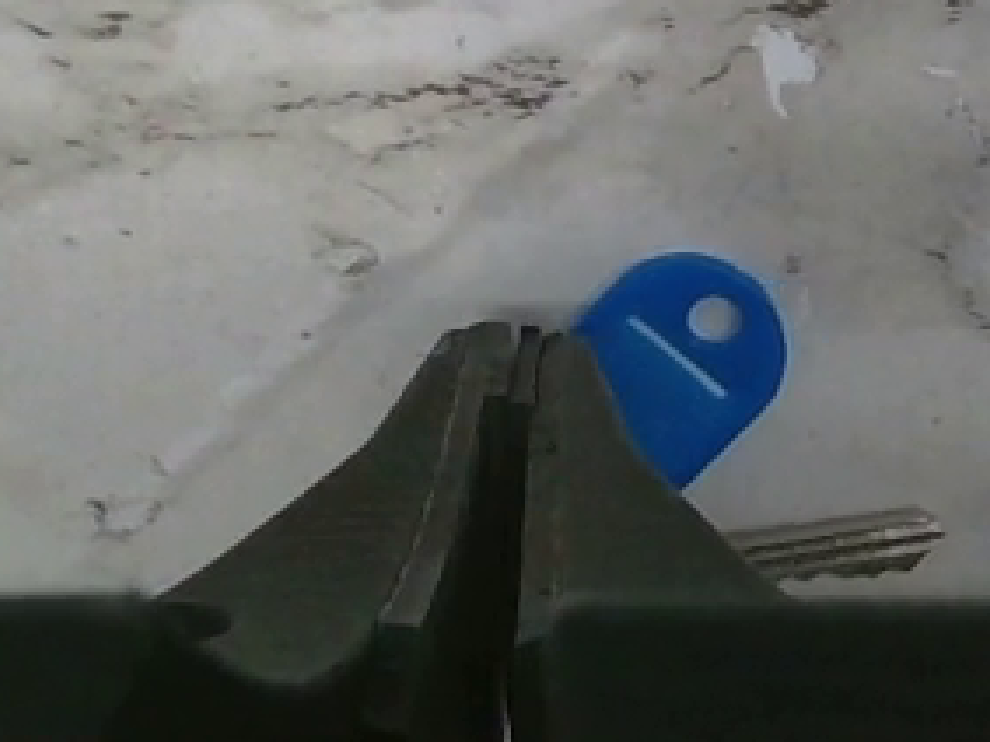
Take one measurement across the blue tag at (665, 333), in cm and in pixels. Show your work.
True size ≈ 2.2 cm
Endpoints: (615, 283), (751, 419)
Size in pixels = √((751 - 615)² + (419 - 283)²) = 192 px
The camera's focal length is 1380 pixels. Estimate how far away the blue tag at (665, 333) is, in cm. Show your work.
Depth = focal length × true size / size in pixels = 1380 × 2.2 / 192 = 15.8 cm
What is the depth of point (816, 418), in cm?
15.6
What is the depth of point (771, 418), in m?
0.16
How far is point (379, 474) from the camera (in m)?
0.10
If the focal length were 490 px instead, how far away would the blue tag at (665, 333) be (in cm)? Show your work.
Depth = focal length × true size / size in pixels = 490 × 2.2 / 192 = 5.6 cm
